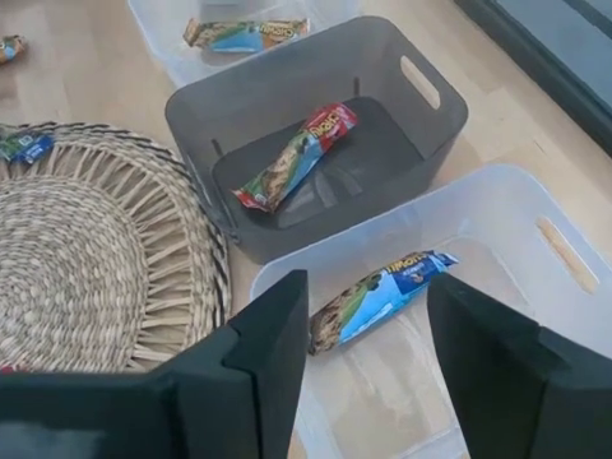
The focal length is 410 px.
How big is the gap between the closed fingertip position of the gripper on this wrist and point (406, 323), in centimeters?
20.9

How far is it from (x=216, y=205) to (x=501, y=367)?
0.970 ft

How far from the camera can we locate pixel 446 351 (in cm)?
9.1

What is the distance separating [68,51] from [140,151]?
18.3 centimetres

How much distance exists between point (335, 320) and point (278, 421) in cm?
20.5

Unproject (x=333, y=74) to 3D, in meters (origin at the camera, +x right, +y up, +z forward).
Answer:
(0.025, 0.140, 0.374)

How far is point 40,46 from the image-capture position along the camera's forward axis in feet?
1.568

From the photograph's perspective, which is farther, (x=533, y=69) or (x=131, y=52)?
(x=131, y=52)

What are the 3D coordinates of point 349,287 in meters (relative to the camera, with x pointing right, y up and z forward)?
(0.032, -0.042, 0.300)

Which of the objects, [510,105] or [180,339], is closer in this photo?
[180,339]

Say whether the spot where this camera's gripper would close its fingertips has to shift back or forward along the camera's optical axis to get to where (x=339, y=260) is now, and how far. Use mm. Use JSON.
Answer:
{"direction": "forward", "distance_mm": 208}

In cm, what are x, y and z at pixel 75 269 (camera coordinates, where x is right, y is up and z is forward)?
(-18.5, -3.2, 34.2)

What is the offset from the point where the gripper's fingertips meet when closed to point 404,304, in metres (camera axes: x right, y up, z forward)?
(0.055, -0.035, 0.188)

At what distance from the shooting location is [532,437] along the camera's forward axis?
5.9 cm

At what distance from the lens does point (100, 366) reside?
11.97 inches

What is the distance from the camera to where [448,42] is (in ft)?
1.426

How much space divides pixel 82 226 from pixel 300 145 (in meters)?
0.197

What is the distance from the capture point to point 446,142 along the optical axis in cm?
30.0

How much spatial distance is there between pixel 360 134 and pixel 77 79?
0.307 meters

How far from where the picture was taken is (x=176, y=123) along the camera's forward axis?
1.059 feet

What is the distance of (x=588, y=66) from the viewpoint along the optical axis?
4.485 feet

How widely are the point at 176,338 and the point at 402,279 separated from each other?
0.171m

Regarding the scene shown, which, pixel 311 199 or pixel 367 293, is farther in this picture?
pixel 311 199

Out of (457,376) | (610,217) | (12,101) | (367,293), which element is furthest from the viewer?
(12,101)

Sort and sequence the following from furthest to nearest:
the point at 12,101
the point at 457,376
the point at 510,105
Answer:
the point at 12,101
the point at 510,105
the point at 457,376

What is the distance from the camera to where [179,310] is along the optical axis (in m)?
0.319

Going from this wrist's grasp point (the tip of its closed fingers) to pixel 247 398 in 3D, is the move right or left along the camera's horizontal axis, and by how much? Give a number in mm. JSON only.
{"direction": "left", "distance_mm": 25}
